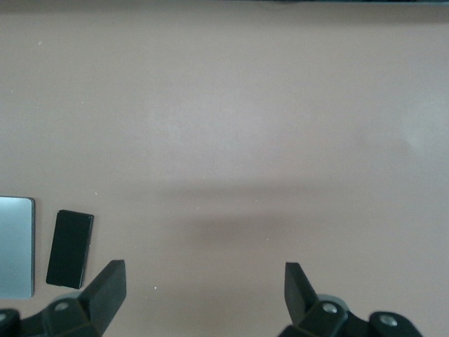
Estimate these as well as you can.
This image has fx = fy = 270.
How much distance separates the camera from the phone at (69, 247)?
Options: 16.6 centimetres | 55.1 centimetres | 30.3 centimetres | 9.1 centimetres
55.1 centimetres
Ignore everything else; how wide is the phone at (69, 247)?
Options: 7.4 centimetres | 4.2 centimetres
7.4 centimetres
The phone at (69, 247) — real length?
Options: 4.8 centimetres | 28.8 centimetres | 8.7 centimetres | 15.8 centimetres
15.8 centimetres
